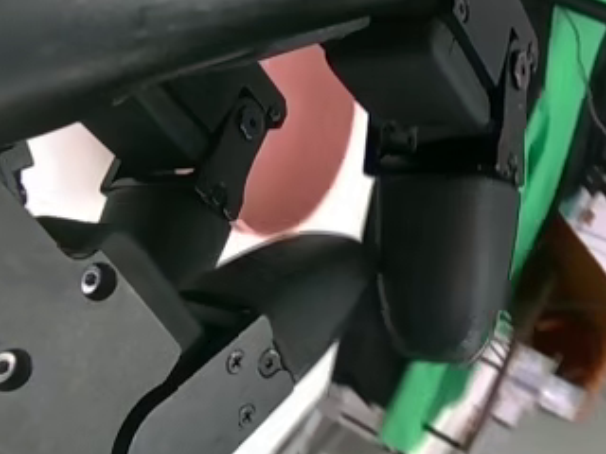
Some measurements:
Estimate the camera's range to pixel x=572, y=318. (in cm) About 121.7 cm.
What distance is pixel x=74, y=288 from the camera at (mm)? Pixel x=74, y=288 sits about 88 mm away.
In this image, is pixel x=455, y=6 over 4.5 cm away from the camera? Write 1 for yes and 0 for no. 1
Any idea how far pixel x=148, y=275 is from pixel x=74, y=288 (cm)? About 0.9 cm.
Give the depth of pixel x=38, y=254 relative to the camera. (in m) 0.084 m or so.
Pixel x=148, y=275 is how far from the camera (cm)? I'd estimate 9.5 cm.
